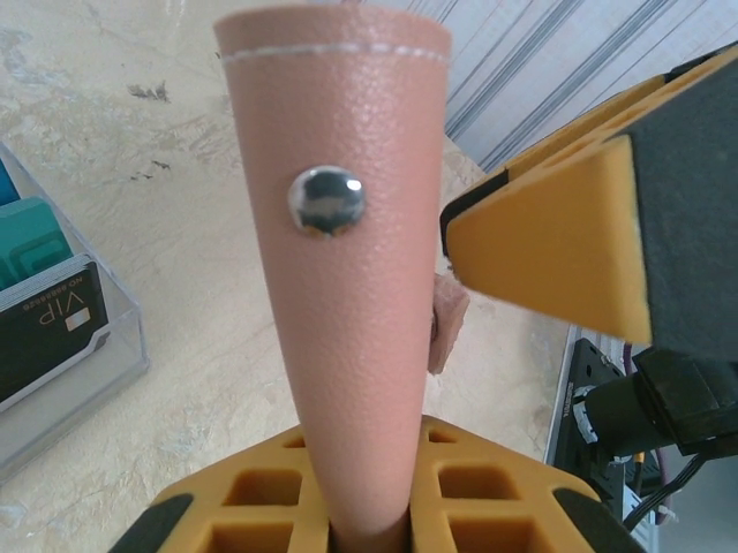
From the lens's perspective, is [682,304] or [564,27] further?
[564,27]

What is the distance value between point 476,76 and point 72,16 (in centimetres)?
46.1

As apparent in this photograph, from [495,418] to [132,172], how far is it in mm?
330

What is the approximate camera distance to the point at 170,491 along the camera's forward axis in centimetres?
6.5

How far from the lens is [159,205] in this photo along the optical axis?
302 millimetres

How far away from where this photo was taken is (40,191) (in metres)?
0.20

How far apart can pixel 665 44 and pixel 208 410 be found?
59.3 cm

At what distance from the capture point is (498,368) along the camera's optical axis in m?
0.40

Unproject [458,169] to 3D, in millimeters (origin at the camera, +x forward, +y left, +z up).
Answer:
(556, -116, 128)

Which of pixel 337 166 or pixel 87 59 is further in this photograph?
pixel 87 59

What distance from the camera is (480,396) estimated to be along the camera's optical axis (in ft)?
1.21

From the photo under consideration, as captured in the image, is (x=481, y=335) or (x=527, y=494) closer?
(x=527, y=494)

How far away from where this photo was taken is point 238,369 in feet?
0.89

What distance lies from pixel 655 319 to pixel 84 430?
0.24m

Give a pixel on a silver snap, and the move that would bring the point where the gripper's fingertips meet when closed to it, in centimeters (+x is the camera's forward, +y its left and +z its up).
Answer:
(326, 199), offset (-5.5, 0.4, 4.1)

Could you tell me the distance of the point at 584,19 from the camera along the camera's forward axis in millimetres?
517

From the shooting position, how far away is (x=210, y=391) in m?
0.26

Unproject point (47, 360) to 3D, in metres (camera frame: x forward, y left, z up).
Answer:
(0.203, 0.145, -0.039)
